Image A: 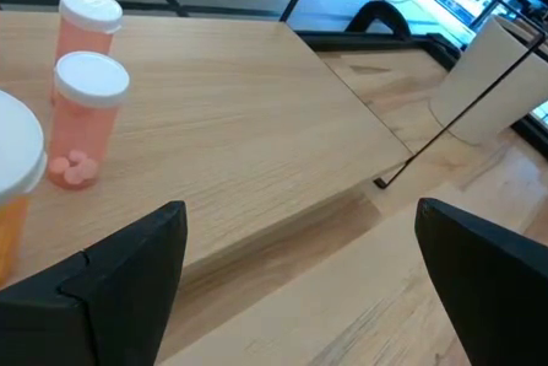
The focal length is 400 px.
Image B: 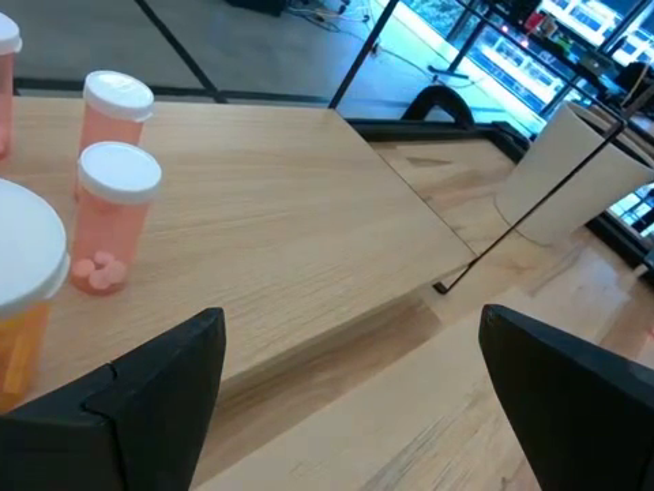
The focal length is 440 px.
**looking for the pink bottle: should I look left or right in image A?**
left

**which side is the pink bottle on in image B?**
left

